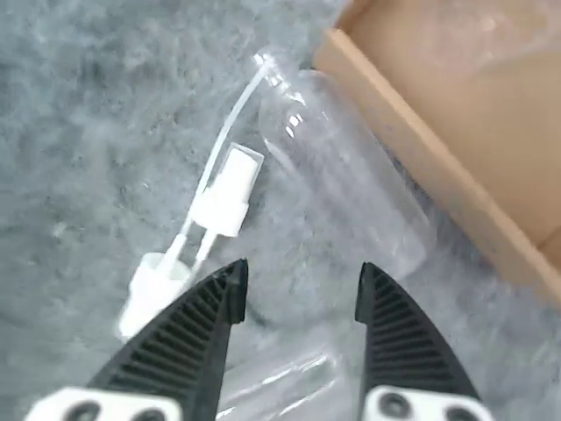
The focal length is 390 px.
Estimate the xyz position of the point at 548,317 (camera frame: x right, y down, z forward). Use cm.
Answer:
(15.1, 6.2, 23.0)

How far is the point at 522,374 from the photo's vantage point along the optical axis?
0.757 feet

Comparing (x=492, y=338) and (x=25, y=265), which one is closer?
(x=25, y=265)

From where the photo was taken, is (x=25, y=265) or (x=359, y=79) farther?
(x=25, y=265)

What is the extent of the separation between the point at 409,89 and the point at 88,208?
0.587 ft

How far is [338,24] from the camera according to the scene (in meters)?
0.164

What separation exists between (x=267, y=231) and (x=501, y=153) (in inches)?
5.35

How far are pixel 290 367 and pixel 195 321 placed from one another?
12.8cm

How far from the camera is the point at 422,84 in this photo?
0.699 feet

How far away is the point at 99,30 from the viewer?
19.8cm

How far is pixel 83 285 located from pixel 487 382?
9.07 inches

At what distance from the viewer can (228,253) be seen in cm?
20.9

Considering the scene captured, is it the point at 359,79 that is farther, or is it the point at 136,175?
the point at 136,175

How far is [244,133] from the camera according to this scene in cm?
20.6

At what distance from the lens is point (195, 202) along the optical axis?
0.206 m

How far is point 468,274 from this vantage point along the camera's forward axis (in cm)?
22.3

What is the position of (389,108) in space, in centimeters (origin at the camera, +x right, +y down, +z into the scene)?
(4.3, -4.4, 16.9)
